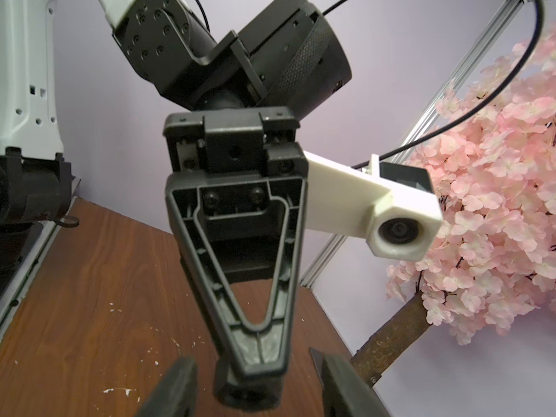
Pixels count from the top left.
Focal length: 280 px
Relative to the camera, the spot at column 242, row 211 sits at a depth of 14.5 centimeters.
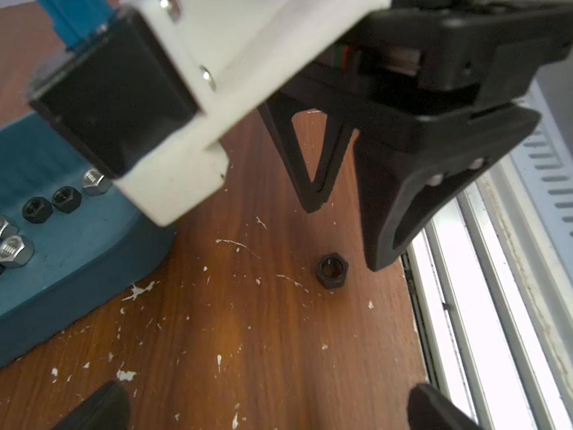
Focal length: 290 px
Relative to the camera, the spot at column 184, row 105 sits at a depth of 7.3 centimeters.
